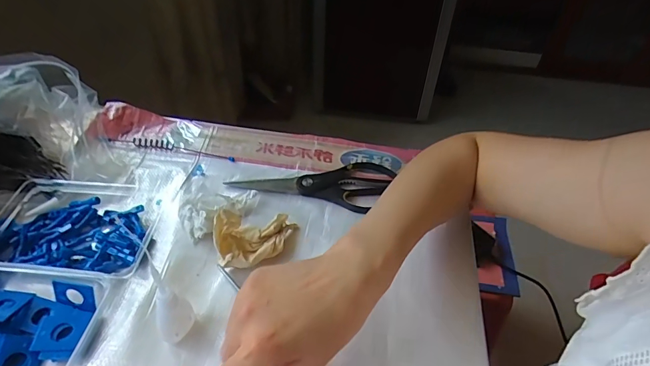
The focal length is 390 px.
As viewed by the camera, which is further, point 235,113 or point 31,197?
point 235,113

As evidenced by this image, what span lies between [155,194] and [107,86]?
122.2 cm

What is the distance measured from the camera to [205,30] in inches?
55.89

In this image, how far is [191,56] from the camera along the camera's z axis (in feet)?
4.816

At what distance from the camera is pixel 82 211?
1.497ft

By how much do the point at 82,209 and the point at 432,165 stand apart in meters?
0.396

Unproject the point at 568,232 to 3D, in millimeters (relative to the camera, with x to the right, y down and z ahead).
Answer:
(208, 43, 337)

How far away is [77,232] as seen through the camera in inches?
17.74

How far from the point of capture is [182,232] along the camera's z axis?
44.4 centimetres

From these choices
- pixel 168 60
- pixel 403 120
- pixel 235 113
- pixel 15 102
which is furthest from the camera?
pixel 403 120

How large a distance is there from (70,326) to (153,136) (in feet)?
0.971

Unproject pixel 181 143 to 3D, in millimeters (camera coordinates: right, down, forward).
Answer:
(-207, -58, 570)

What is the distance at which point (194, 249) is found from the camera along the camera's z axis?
1.437 ft

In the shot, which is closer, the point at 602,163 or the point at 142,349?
the point at 602,163

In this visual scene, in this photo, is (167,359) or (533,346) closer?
(167,359)

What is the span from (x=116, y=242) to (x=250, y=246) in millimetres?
149

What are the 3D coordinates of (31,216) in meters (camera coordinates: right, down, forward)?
(-0.338, 0.039, 0.452)

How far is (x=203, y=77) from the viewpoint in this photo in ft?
5.092

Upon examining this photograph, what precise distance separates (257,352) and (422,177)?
0.216 metres

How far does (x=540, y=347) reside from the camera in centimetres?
71.1

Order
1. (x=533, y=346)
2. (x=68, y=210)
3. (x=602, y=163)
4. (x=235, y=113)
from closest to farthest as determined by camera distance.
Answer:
(x=602, y=163) < (x=68, y=210) < (x=533, y=346) < (x=235, y=113)

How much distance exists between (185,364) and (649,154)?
0.412m

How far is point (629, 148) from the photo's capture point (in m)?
0.299
